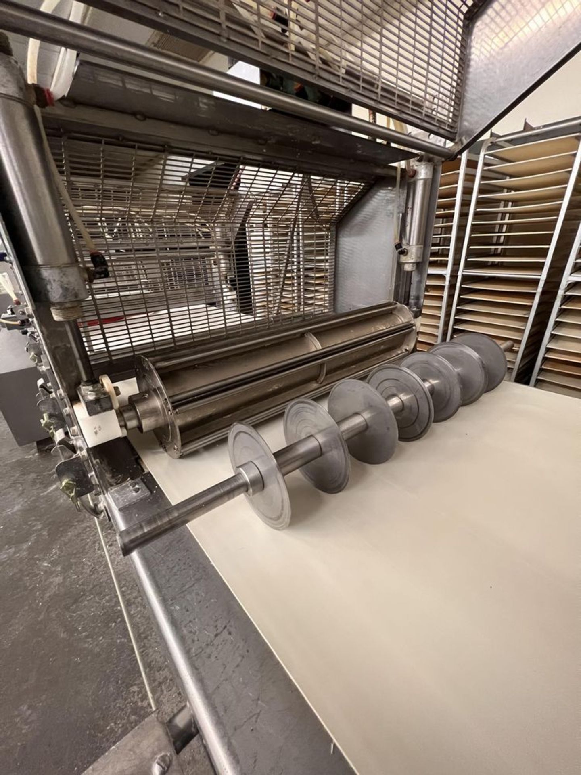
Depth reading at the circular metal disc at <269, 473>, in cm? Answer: ~55.6 cm.
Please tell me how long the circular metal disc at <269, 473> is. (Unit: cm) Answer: ~18.0 cm.
